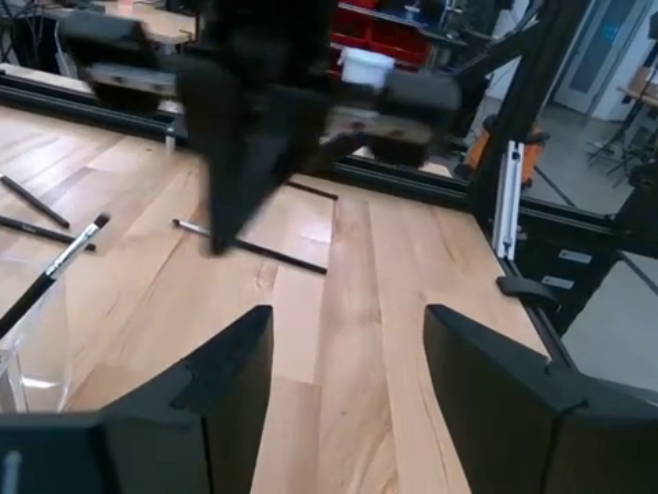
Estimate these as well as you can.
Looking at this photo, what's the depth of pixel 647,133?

Approximately 388.0 centimetres.

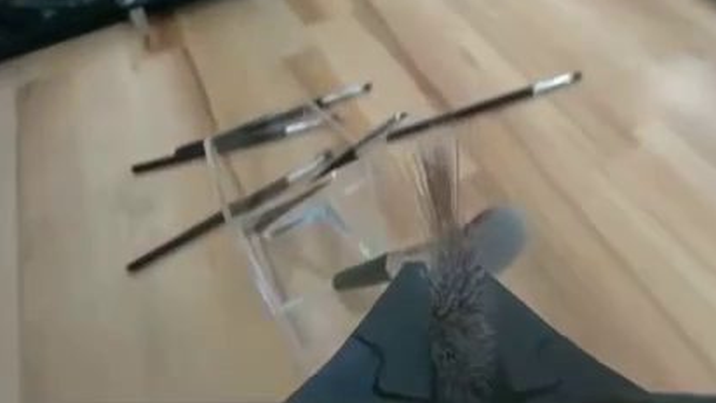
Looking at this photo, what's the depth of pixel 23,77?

Approximately 46.5 centimetres.

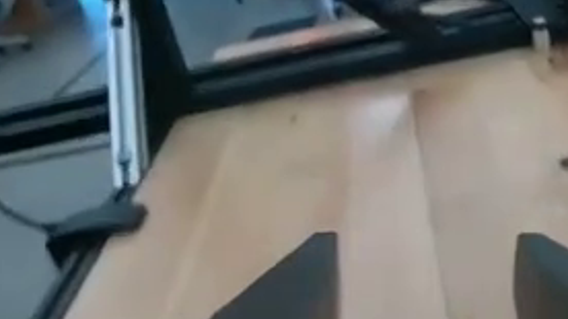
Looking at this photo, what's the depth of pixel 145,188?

Approximately 47.5 centimetres.

